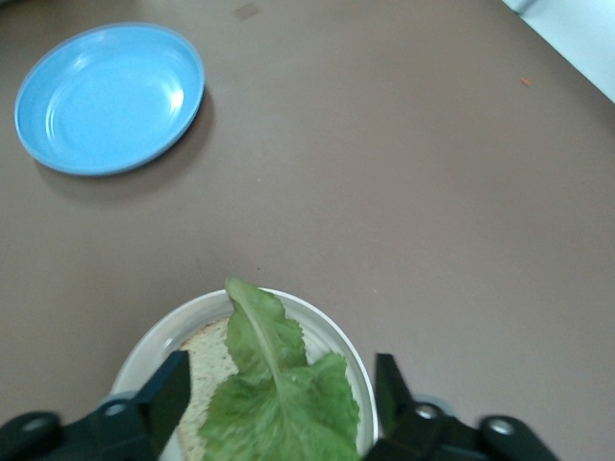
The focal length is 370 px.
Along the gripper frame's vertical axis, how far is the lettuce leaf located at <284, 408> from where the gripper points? 57 mm down.
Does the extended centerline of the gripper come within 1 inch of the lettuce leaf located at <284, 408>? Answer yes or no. No.
